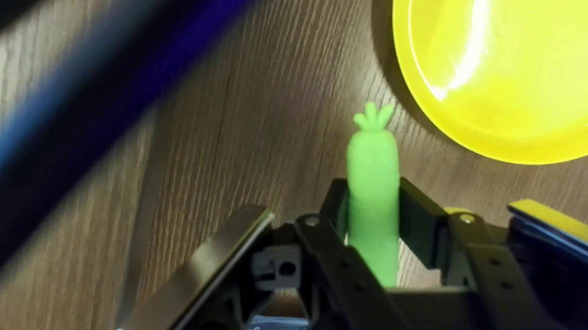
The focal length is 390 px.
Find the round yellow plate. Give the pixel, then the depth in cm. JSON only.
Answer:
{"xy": [528, 148], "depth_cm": 24.5}

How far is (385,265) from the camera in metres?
0.10

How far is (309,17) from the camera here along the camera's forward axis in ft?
0.77

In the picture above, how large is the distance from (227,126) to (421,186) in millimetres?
135

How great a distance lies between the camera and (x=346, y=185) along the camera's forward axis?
15.9cm

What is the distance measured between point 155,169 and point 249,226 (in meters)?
0.16

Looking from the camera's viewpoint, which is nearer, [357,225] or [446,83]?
[357,225]

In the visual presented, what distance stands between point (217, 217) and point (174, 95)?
3.33 inches

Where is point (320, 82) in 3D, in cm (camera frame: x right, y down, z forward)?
(1.7, -5.3, 24.4)

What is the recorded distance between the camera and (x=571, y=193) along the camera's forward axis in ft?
0.85

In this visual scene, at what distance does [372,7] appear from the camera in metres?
0.23

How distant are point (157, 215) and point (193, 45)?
0.11m

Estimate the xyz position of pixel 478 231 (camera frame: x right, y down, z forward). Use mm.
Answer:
(58, 21, 120)

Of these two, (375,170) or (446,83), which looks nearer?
(375,170)

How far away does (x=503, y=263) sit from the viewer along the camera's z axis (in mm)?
97

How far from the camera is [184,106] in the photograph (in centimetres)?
24.6

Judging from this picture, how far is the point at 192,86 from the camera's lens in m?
0.24

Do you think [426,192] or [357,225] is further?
[426,192]
